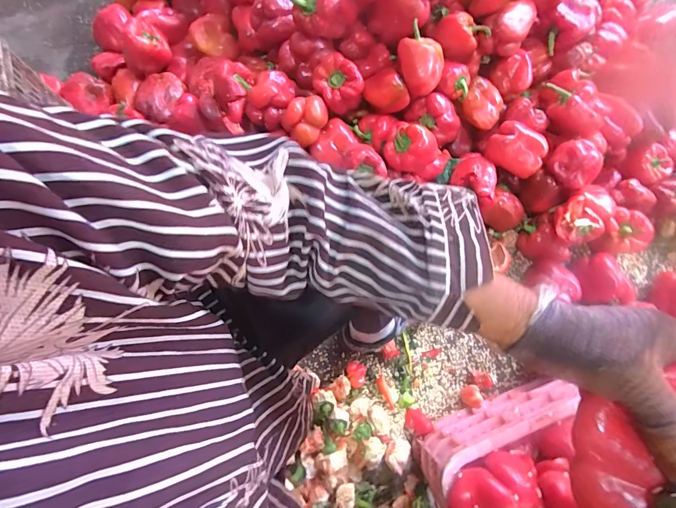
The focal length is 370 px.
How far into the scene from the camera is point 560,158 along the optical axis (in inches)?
28.56

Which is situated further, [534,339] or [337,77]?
[337,77]

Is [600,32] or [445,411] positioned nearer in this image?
[445,411]

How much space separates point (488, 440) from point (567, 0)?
2.880 feet

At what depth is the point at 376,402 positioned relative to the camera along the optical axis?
0.722m

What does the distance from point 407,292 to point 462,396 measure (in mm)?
563

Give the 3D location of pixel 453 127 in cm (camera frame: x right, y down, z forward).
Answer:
(23.9, -25.9, 75.5)

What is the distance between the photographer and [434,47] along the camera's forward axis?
708 mm

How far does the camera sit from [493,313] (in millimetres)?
253

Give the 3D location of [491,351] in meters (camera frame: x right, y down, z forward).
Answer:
(0.319, 0.202, 0.765)

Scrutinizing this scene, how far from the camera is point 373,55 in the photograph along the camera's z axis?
765 mm

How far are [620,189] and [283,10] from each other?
2.619 feet

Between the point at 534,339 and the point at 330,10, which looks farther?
the point at 330,10

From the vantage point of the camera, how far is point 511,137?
0.720 meters

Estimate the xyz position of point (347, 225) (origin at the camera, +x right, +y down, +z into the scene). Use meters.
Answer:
(0.007, -0.021, 0.265)

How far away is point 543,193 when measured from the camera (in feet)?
2.515

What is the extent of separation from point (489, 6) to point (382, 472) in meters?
0.942

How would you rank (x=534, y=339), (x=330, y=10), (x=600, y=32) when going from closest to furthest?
(x=534, y=339) → (x=330, y=10) → (x=600, y=32)

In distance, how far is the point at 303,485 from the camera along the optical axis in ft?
2.209

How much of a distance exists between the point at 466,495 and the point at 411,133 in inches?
22.31

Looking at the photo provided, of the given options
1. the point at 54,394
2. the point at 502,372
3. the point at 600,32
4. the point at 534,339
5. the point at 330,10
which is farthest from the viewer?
the point at 600,32

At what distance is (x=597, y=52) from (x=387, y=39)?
1.929ft

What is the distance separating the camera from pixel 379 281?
27.3 centimetres
